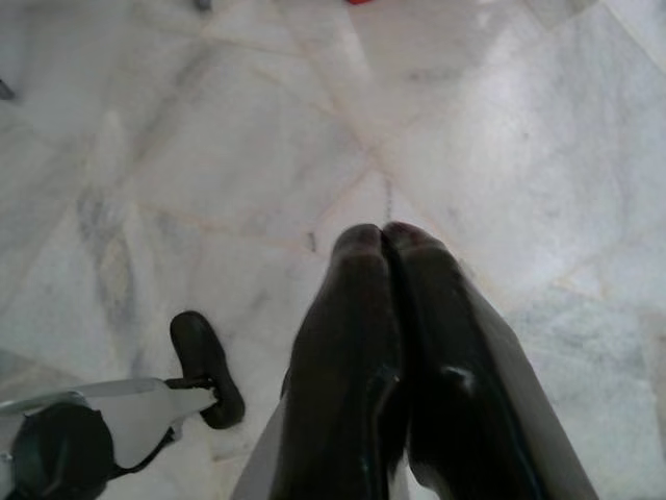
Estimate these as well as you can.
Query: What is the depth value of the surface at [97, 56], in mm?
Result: 806 mm.
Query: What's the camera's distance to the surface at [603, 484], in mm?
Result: 594 mm.
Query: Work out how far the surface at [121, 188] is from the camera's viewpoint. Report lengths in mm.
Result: 730 mm.
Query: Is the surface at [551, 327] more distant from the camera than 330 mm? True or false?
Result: True.
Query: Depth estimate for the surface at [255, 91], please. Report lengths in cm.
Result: 70.0 cm.
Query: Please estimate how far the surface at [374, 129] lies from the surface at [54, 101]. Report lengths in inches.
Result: 24.3 in.
